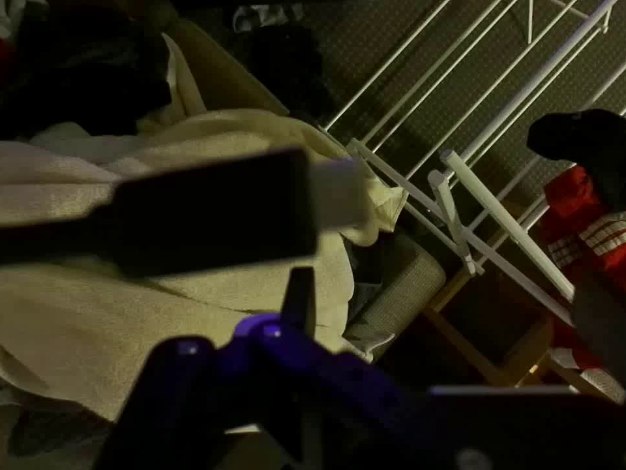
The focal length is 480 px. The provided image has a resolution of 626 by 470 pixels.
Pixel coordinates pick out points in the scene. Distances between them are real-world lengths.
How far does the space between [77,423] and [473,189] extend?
56.4 centimetres

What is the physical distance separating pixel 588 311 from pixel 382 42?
1.424 metres

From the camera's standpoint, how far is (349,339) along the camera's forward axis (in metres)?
0.910

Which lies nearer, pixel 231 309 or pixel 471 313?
pixel 231 309

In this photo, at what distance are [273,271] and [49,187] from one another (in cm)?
27.7

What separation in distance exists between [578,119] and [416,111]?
97.3cm

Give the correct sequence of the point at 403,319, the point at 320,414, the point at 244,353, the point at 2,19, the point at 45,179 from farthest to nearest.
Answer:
1. the point at 403,319
2. the point at 2,19
3. the point at 45,179
4. the point at 244,353
5. the point at 320,414

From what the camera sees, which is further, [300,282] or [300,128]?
[300,128]

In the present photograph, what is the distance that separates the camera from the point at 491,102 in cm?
150.1

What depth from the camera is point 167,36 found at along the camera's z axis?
2.751 ft

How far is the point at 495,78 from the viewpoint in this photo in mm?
1482

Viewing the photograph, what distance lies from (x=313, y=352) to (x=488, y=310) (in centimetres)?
166.7

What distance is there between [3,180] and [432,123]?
3.890 feet

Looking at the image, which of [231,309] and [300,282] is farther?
[231,309]

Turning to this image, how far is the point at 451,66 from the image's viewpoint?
1.460m

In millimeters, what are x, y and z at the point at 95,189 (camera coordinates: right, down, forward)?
(-244, -51, 565)

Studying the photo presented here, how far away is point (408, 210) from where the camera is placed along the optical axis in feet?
3.288

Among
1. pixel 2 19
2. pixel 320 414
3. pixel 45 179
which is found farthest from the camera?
pixel 2 19

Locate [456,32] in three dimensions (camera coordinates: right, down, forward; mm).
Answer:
(450, -637, 1470)

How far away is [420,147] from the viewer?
1486 millimetres

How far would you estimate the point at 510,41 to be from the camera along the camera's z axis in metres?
1.478

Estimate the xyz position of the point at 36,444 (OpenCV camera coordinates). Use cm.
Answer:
(-34.1, 26.0, 62.8)

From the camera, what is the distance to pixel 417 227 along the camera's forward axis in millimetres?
1020
